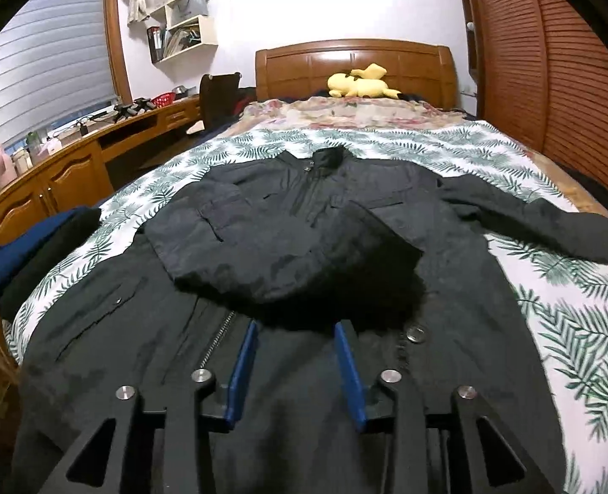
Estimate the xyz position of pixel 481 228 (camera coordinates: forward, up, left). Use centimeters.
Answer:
(32.5, 3.1, -26.8)

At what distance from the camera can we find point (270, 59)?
1.551 meters

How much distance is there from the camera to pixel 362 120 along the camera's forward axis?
3.698 feet

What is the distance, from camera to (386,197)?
0.421 metres

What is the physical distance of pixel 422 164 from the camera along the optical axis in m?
0.570

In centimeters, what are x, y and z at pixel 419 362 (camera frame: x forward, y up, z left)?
(18.2, -9.3, -9.5)

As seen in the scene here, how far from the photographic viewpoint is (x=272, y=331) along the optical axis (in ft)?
0.700

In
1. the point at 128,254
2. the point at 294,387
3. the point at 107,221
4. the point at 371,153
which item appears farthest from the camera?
the point at 371,153

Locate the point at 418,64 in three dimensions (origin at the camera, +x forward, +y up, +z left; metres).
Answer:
(1.321, 1.248, -0.784)

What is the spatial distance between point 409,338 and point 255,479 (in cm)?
16.6

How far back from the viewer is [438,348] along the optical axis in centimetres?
19.0

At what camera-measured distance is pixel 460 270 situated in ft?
0.854

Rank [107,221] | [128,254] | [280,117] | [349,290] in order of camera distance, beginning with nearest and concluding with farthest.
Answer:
[349,290]
[128,254]
[107,221]
[280,117]

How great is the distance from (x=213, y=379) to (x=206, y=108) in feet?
4.737

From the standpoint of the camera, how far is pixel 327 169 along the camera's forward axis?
0.542 metres

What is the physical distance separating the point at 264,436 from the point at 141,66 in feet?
7.776

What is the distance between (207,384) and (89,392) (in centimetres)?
21.4

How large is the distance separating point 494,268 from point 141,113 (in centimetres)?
173.2

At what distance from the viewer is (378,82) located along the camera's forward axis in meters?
1.346

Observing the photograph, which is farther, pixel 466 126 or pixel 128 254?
pixel 466 126

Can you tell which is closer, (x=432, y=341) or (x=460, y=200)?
(x=432, y=341)

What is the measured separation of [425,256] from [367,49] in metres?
1.770

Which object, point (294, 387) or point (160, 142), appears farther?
point (160, 142)
